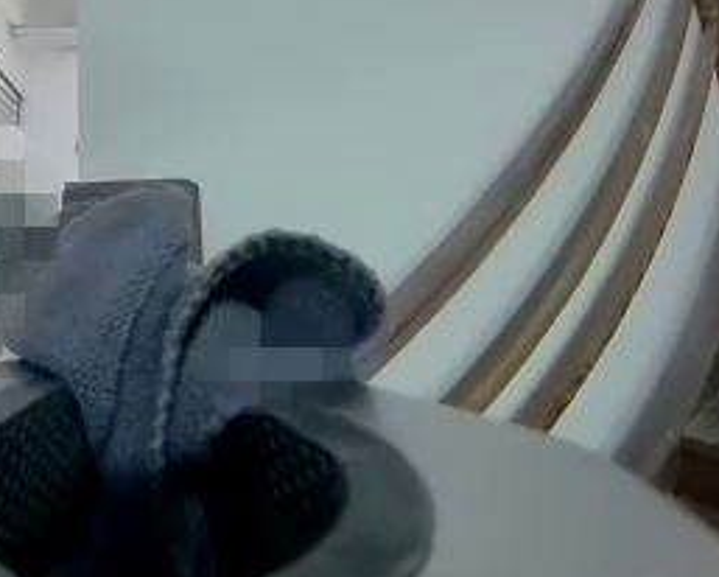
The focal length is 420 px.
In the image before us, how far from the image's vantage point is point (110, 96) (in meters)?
0.493

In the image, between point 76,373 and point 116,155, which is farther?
point 116,155

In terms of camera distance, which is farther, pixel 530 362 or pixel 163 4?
pixel 530 362

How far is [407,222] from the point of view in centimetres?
74.8

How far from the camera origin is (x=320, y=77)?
650 mm

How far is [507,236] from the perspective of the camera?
0.804m

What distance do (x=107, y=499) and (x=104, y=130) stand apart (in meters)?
0.573

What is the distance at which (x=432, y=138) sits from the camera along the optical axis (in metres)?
0.761

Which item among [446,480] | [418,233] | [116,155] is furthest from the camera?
[418,233]

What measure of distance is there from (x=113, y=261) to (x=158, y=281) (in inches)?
0.45

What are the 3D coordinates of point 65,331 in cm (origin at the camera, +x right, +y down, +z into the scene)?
(-6.0, 1.3, 7.8)

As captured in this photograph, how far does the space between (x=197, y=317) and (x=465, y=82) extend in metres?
0.840

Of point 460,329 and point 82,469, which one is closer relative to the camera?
point 82,469

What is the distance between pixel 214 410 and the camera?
9.1cm

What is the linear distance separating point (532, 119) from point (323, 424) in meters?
0.947

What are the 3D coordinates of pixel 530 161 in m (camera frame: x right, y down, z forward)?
(0.302, -0.199, 0.755)

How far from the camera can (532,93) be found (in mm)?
880

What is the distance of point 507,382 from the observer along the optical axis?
0.796m

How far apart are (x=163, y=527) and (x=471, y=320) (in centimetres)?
72.6

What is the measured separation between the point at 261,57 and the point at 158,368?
0.646 m

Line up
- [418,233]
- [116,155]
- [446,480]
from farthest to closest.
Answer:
1. [418,233]
2. [116,155]
3. [446,480]

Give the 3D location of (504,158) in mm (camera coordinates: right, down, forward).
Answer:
(289, -231, 844)

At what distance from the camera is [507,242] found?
806 millimetres
